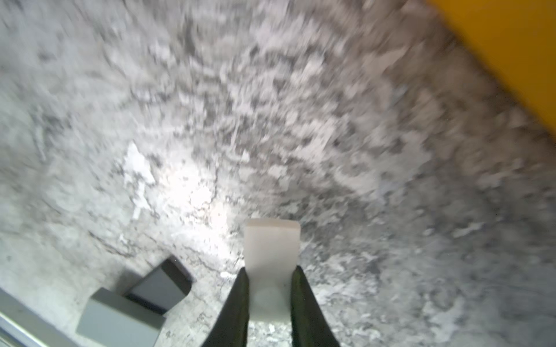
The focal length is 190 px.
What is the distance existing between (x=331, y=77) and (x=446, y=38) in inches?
2.76

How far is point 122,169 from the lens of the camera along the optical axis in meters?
0.124

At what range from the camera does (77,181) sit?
4.89 inches

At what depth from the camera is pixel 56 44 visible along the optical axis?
4.52 inches

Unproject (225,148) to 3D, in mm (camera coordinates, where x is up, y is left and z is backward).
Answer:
(12, 29, -123)

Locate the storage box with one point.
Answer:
[511,45]

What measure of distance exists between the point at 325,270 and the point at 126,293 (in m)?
0.132

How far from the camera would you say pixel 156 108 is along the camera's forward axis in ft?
0.392

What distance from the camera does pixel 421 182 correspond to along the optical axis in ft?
0.413

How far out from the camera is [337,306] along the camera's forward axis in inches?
5.38

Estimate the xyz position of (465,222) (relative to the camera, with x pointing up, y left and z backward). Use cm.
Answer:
(-3.4, -12.9, -12.9)

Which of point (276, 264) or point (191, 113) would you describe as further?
point (191, 113)

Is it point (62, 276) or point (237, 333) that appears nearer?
point (237, 333)

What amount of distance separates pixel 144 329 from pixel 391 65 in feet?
0.708

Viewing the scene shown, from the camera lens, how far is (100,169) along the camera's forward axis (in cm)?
12.4

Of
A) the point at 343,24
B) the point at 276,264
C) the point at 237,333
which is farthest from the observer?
the point at 343,24

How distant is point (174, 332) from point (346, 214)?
142mm

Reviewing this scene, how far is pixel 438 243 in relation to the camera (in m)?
0.131

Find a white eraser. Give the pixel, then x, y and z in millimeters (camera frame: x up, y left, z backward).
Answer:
(272, 243), at (-29, 0, -81)
